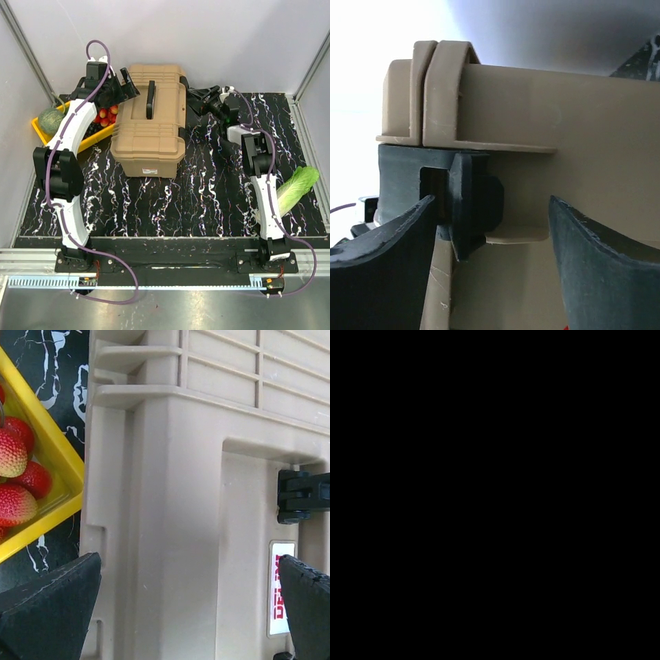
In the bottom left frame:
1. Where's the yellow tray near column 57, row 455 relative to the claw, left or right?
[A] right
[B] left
B
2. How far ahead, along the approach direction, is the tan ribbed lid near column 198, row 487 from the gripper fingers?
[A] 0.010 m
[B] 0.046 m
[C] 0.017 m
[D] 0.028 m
D
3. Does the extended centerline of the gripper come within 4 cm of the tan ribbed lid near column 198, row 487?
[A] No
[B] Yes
B
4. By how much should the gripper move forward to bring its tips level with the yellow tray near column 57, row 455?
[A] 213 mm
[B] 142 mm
B
